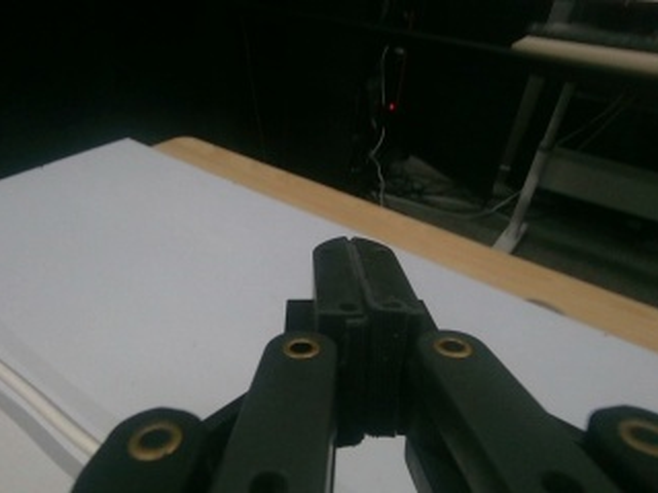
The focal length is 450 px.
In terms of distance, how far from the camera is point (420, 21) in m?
2.085

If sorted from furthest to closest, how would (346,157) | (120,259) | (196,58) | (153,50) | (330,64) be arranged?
(346,157)
(330,64)
(196,58)
(153,50)
(120,259)

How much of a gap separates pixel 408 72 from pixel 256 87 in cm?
95.2

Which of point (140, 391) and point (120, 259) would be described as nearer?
point (140, 391)

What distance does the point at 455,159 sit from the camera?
7.029 ft

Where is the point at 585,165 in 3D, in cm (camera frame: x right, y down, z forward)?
(93.7, -29.8, 169.6)

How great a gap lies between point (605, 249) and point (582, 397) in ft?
6.246

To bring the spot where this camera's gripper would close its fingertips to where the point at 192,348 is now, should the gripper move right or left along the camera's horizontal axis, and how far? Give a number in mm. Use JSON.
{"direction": "left", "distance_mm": 100}

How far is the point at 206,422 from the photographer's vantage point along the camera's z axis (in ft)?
0.212

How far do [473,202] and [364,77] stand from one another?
81.8 cm

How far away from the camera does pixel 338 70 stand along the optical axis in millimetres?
1624

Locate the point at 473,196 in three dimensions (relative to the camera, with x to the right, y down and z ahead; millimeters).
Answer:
(673, -235, 2133)

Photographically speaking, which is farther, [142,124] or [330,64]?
[330,64]

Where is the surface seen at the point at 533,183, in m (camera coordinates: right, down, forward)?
(0.780, -0.240, 1.761)

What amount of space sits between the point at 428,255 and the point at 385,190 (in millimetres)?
1711

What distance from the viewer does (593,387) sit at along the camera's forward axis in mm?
331

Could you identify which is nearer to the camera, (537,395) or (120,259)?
(537,395)

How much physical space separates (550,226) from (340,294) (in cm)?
221.6

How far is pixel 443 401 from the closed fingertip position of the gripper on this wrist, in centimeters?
5.5

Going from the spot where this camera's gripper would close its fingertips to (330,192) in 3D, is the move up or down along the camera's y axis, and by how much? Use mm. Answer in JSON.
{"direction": "up", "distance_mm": 78}

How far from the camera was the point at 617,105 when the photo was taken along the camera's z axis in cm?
182.7

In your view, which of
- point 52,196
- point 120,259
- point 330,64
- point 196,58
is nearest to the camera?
point 120,259

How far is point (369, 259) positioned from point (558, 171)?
1.888 meters

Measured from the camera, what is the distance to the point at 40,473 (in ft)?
0.751

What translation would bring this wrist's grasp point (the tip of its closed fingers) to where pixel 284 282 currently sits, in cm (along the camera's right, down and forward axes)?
(-4.0, 2.5, 27.7)

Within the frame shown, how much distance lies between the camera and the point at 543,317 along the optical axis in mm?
391

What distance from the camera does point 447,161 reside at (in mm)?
2185
